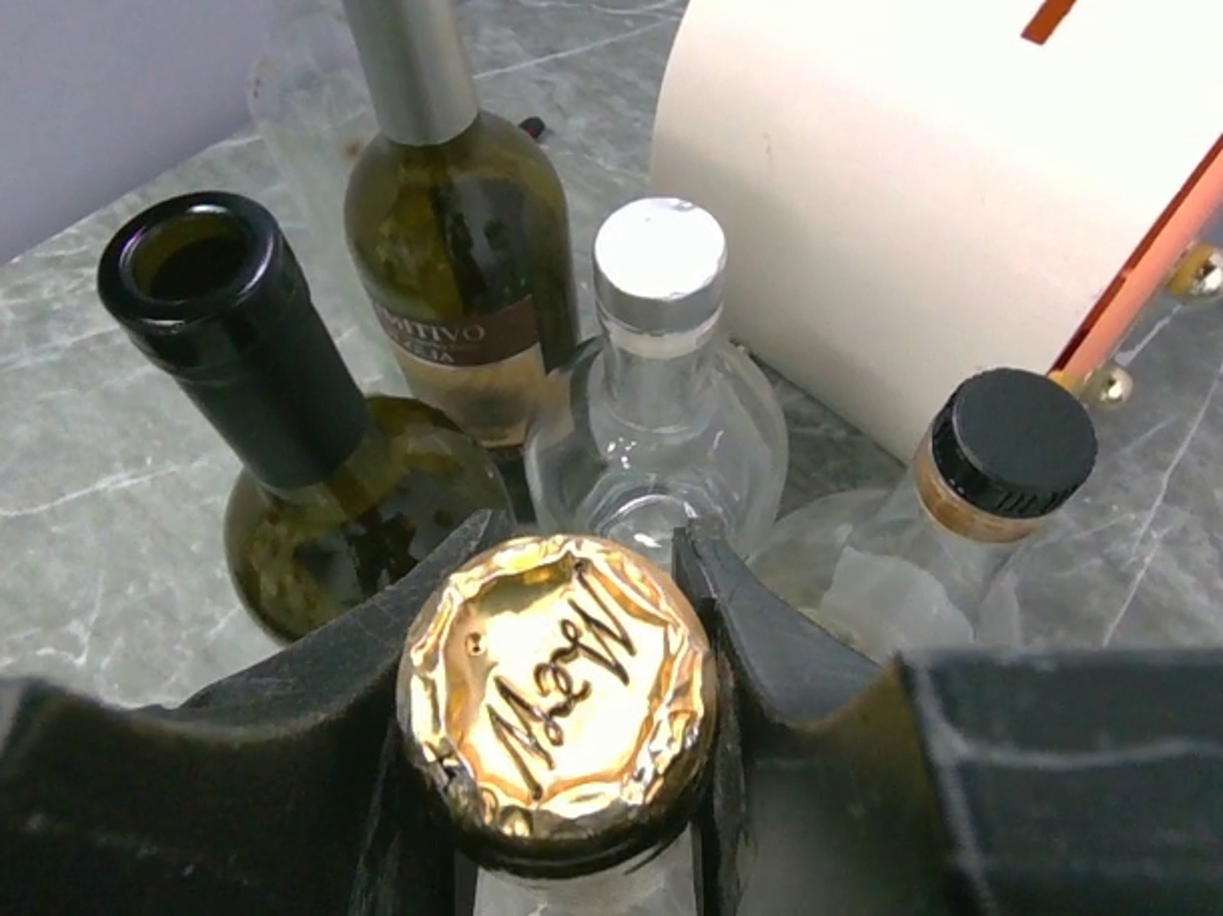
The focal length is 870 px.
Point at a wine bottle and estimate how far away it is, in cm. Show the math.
Location: (456, 195)
Edge pixels: (348, 243), (568, 227)
Apparent span = sqrt((568 - 348)^2 + (243 - 227)^2) = 221 px
Physical span ≈ 7.1 cm
Distance = focal length * physical span / apparent span = 870 * 7.1 / 221 = 28.0 cm
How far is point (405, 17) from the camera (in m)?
0.21
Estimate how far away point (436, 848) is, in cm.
9.3
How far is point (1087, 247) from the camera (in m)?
0.24
